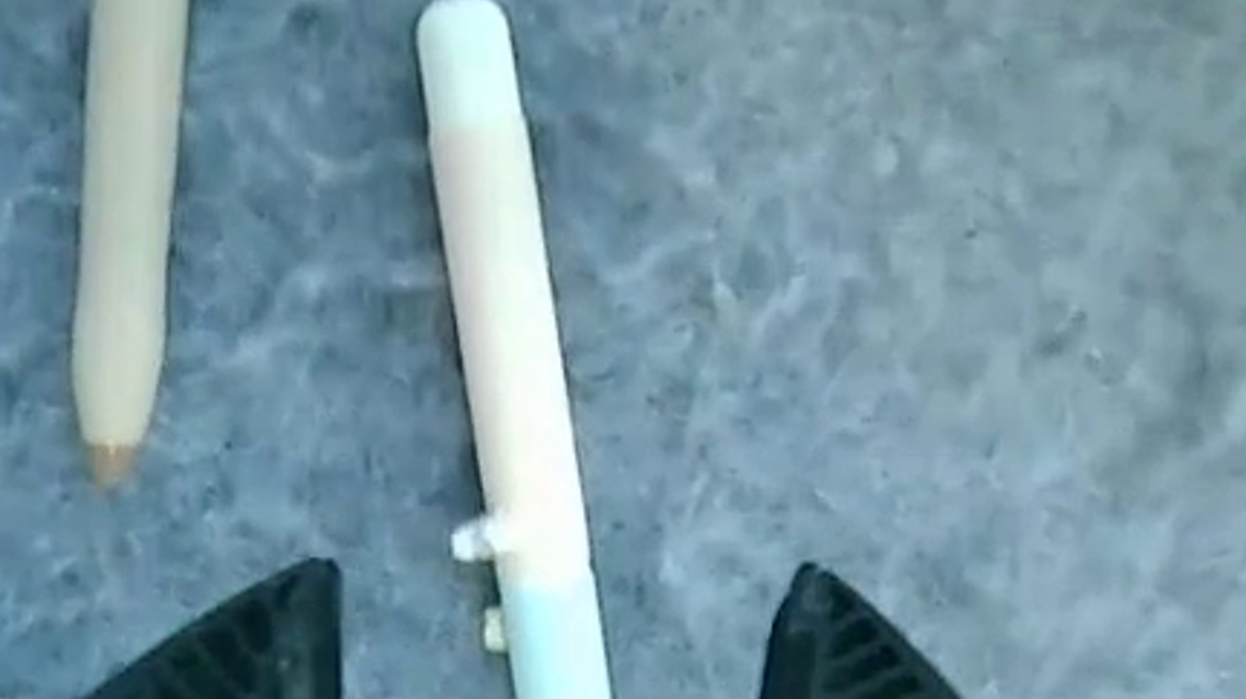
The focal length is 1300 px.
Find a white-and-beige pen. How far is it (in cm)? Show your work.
Position in the image: (516, 469)
Opposite edges: (455, 532), (584, 513)
Span in pixels = sqrt((584 - 455)**2 + (532 - 513)**2) = 130 px
True span ~ 1.6 cm
Depth = focal length * true span / span in pixels = 1300 * 1.6 / 130 = 16.0 cm
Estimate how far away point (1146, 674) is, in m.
0.17
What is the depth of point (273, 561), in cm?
17.0
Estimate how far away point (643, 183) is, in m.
0.17
